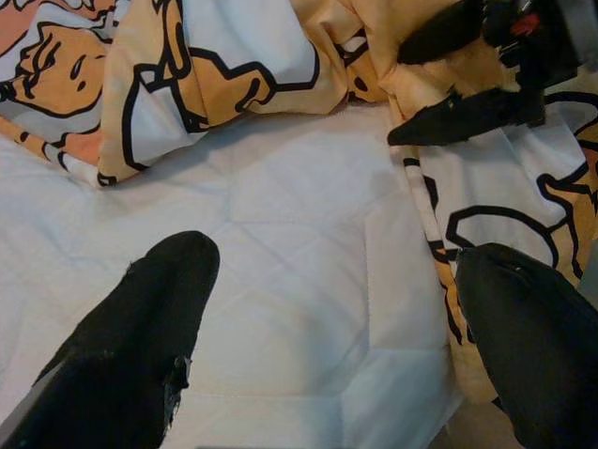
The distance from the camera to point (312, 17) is 11.2 inches.
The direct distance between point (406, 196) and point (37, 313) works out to 10.9 inches.
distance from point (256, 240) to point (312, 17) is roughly 6.8 inches
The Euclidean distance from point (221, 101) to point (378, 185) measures 5.1 inches.
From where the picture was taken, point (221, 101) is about 10.7 inches away.
